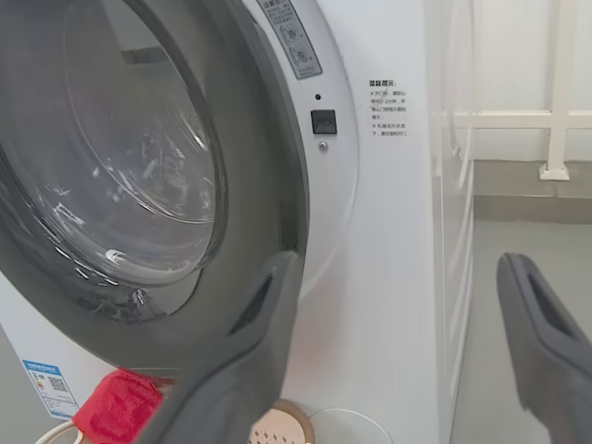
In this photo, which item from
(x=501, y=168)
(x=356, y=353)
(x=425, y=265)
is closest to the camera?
(x=425, y=265)

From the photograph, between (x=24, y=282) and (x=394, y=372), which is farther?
(x=24, y=282)

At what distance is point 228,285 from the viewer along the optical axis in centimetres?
46.4

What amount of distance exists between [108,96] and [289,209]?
0.877 feet

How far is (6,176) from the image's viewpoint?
571 millimetres

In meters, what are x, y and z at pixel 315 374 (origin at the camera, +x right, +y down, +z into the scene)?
(0.021, 0.161, 0.547)

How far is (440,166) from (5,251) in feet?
1.54

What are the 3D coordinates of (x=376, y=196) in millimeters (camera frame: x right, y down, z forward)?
(67, -22, 420)

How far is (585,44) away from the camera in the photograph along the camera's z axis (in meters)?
1.03

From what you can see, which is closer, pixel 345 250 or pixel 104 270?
pixel 345 250

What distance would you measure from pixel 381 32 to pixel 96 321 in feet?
1.41

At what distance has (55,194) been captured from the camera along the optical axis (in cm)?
59.0

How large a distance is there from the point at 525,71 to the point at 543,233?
38.4cm

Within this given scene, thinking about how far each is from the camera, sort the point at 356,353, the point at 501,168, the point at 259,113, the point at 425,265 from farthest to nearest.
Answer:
the point at 501,168 > the point at 356,353 > the point at 425,265 > the point at 259,113

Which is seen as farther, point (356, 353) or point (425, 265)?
point (356, 353)

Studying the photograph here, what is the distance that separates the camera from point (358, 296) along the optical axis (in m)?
0.48

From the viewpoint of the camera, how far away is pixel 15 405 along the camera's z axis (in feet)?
2.86

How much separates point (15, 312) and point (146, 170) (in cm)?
28.7

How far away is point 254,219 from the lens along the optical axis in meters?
0.41

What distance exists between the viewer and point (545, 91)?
3.584ft

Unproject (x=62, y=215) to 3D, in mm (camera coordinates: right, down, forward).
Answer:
(-253, -9, 593)

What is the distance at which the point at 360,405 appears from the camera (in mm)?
545

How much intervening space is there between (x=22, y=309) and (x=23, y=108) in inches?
10.56
